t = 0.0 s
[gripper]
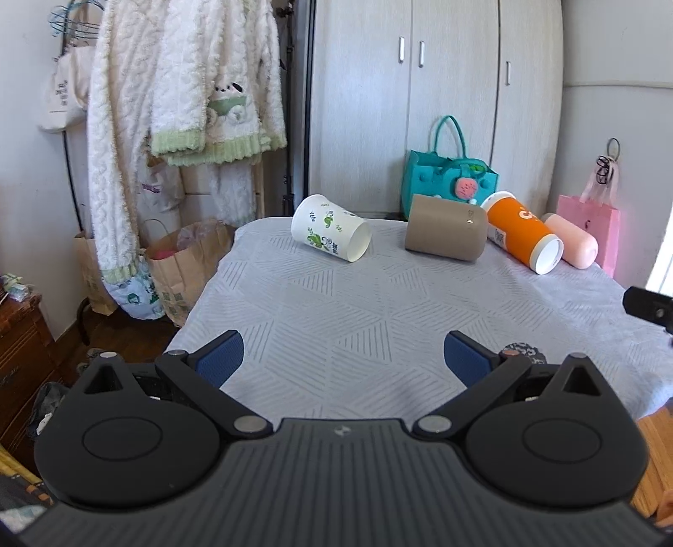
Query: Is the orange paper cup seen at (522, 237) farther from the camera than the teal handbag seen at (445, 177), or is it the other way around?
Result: teal handbag
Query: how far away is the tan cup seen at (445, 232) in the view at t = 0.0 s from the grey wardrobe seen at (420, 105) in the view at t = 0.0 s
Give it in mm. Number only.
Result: 780
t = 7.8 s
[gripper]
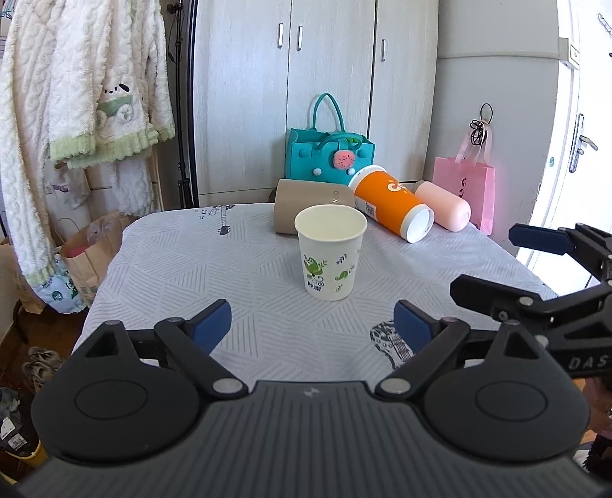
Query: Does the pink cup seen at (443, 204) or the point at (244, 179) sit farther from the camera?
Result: point at (244, 179)
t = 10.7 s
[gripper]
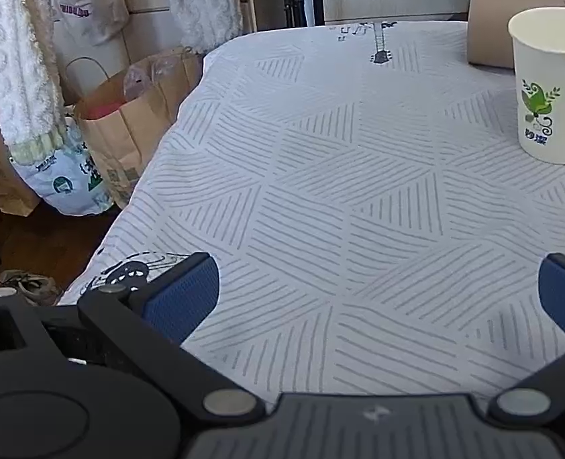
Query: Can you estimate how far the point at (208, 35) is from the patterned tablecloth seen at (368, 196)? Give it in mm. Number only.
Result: 895
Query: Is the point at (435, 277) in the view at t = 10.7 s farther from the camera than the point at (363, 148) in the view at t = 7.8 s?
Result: no
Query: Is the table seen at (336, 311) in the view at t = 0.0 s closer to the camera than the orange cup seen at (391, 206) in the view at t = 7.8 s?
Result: yes
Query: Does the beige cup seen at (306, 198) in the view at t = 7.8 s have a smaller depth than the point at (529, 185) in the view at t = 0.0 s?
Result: yes
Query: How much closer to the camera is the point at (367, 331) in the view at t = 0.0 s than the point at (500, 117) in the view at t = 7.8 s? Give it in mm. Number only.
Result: 543
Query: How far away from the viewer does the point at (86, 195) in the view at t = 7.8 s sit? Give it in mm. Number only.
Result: 935
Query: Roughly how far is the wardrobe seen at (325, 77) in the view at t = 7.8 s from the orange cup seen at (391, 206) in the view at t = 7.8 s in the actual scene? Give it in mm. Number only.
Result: 780
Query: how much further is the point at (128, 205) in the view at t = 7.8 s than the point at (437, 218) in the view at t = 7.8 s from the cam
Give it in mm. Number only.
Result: 437
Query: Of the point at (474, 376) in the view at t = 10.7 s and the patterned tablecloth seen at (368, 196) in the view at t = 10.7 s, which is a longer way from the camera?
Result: patterned tablecloth seen at (368, 196) in the view at t = 10.7 s
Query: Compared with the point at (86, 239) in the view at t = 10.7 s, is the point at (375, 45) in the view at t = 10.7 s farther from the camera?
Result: no
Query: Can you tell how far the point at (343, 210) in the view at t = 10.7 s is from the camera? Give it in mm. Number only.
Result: 260
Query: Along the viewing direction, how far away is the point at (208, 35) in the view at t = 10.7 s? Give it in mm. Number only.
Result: 1036
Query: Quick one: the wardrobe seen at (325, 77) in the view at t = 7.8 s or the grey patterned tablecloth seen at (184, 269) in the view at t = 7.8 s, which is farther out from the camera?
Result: wardrobe
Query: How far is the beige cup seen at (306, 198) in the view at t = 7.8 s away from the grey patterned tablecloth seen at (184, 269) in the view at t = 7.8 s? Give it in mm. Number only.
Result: 175
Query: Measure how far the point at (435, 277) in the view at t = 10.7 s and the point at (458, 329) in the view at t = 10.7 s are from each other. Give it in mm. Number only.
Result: 32
